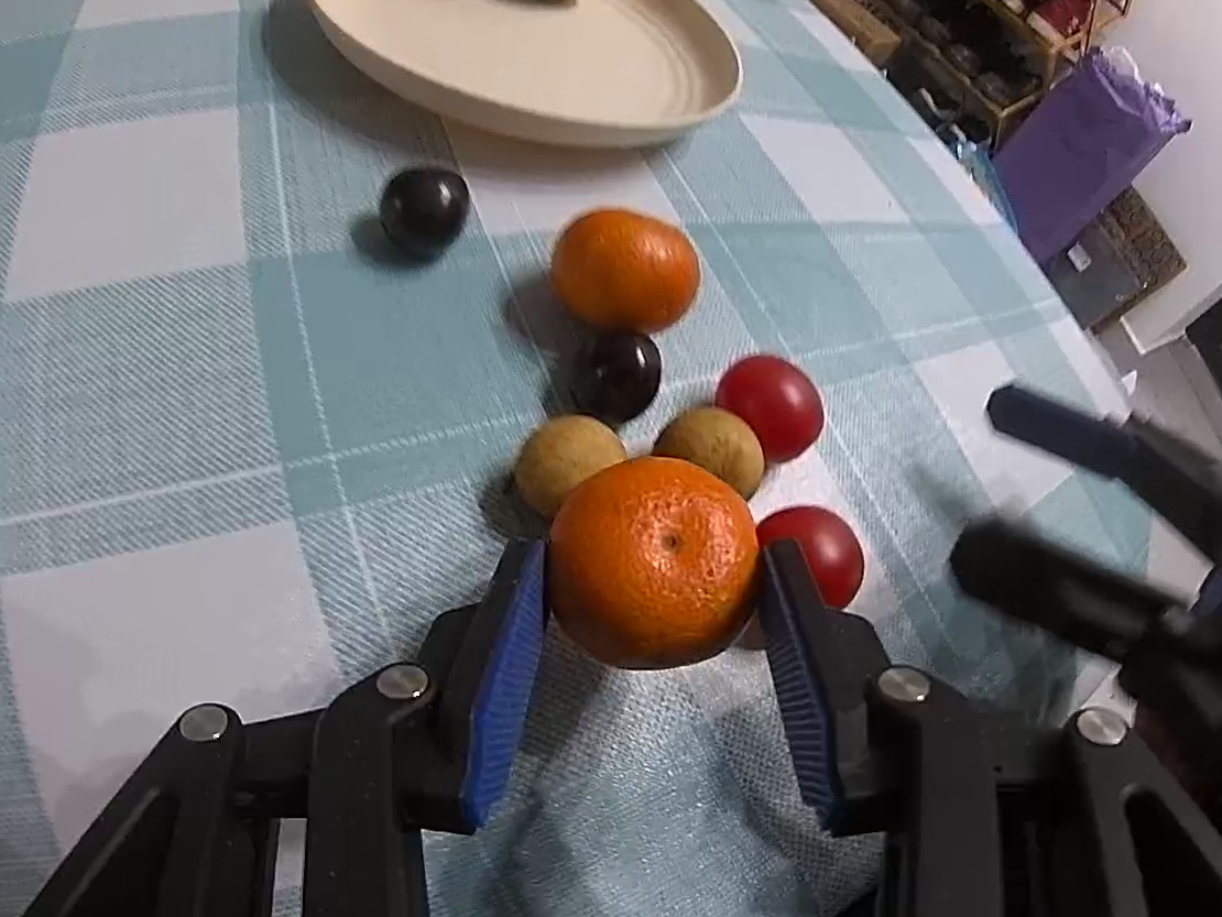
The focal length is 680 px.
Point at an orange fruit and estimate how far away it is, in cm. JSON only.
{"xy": [650, 545], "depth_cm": 11.5}
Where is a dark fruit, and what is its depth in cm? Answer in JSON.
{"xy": [613, 381], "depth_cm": 16.9}
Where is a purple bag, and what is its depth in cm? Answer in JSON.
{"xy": [1102, 122], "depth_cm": 116.3}
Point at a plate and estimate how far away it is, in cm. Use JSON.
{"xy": [631, 63], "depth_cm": 29.0}
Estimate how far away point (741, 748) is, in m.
0.145
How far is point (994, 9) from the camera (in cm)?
132.9
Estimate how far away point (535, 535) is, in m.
0.156
